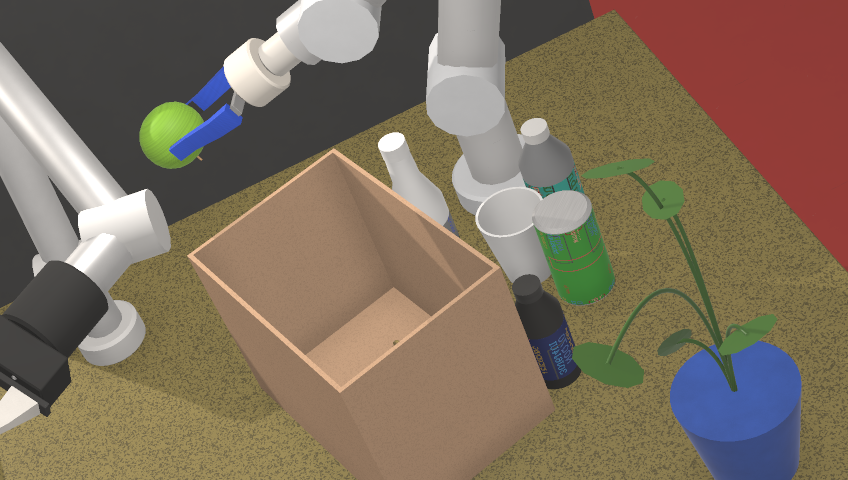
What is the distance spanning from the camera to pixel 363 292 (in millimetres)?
1987

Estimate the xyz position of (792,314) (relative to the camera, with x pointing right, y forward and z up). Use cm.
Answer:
(38.7, 180.3, -7.8)

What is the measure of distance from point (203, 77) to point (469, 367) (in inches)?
30.12

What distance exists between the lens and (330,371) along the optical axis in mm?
1944

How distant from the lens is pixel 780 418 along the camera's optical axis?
157.1 cm

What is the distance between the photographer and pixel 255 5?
88.83 inches

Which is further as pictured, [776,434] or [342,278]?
[342,278]

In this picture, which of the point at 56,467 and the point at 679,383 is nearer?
the point at 679,383

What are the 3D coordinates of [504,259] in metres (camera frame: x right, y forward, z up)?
(0.090, 1.918, -0.022)

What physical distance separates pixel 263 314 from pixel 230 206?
33.7 cm

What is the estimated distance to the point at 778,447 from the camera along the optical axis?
159.5 cm

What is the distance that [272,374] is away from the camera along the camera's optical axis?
184.6 cm

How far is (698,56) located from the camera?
326.4cm

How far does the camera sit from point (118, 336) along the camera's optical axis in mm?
2047

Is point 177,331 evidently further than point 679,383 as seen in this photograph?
Yes

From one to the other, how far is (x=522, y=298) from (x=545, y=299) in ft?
0.090

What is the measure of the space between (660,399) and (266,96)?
574mm
